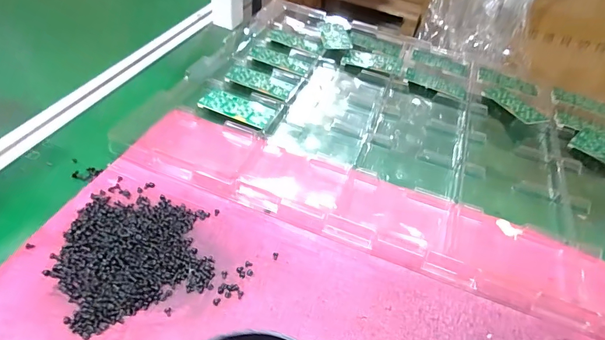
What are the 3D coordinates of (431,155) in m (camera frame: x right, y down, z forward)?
(0.160, -0.018, 0.467)

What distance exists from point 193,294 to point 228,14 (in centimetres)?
47.8

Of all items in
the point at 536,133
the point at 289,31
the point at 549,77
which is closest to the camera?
the point at 536,133

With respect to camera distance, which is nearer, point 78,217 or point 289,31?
point 78,217

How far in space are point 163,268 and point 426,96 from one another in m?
0.43

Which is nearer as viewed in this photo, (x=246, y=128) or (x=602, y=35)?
(x=246, y=128)

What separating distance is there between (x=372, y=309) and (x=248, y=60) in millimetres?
399

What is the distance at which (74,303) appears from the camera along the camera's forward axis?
0.31 m

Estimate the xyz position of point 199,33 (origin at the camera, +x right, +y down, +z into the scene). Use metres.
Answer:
(-0.172, -0.228, 0.628)

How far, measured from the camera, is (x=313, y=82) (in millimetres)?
549

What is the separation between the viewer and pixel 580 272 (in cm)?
37.1

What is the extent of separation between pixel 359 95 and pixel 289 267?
0.976 feet

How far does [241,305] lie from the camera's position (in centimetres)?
32.1

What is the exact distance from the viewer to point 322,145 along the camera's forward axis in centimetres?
46.5

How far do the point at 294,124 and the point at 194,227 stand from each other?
18.6 cm

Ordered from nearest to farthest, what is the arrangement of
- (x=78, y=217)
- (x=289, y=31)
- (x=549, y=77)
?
(x=78, y=217)
(x=289, y=31)
(x=549, y=77)

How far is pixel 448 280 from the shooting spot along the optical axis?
35.3 centimetres

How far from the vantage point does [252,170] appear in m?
0.42

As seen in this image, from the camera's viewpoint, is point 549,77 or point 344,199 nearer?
point 344,199

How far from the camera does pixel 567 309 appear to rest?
34.4 cm

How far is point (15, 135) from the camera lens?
0.44 metres

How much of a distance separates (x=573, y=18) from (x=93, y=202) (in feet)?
2.99

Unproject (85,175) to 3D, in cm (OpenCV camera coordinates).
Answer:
(-23.5, 0.6, 40.8)
